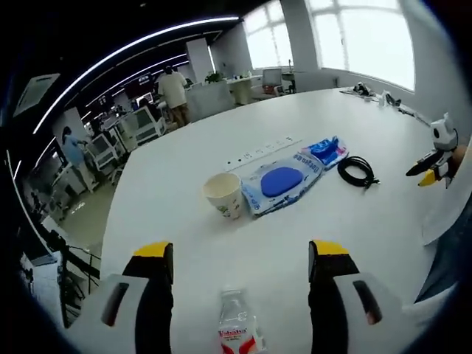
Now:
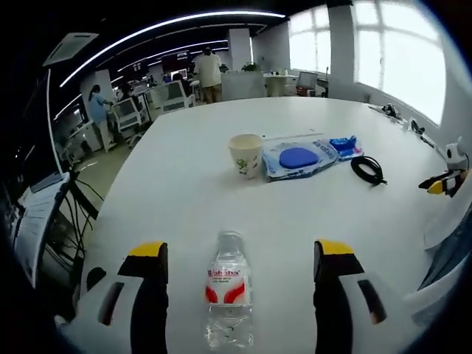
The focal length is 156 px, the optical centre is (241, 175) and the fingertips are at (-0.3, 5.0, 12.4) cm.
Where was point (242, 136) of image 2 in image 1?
[216, 178]
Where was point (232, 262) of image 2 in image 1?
[238, 319]
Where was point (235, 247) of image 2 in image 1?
[237, 305]
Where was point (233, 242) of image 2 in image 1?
[234, 303]
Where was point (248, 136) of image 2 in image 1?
[223, 175]
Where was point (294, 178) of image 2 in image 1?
[281, 207]
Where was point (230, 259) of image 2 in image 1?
[235, 317]
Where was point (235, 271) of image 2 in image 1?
[243, 329]
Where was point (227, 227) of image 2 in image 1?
[225, 285]
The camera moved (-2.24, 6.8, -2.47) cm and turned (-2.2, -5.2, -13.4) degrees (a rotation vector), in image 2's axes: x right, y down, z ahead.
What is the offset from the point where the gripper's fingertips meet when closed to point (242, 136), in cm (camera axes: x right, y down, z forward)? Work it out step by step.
In image 1: (216, 178)
Lens distortion: small
With the camera's turn undone = (216, 178) rotated by (2.2, 5.2, 13.4) degrees = (231, 168)
Disparity in y = 168 - 136 = 32 px
Pixels from centre = 168 - 175 = -7 px
Depth = (focal length × move down - pixels from centre × move ahead) / disparity = (156 × 6.8 - (-7) × (-2.47)) / 32 = (1060.8 - 17.29) / 32 = 1043.51 / 32 = 32.6 cm
Right of the camera = (x - centre x) × depth / focal length = (242 - 241) × 32.6 / 156 = 0.2 cm
Down from the camera = (y - centre y) × depth / focal length = (136 - 175) × 32.6 / 156 = -8.2 cm
From the fingertips = (right, down, depth) - fingertips = (0.2, -8.2, 32.6) - (-0.3, 5.0, 12.4) = (0.5, -13.2, 20.2) cm
Between the fingers? no
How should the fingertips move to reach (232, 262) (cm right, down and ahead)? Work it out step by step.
In image 1: (238, 319)
Lens distortion: too large to triangulate
Estimated depth ≈ 15.7 cm
Right of the camera ≈ -1.0 cm
Down from the camera ≈ 9.8 cm
From the fingertips = (right, down, depth) - fingertips = (-1.0, 9.8, 15.7) - (-0.3, 5.0, 12.4) = (-0.7, 4.8, 3.3) cm
Between the fingers? no
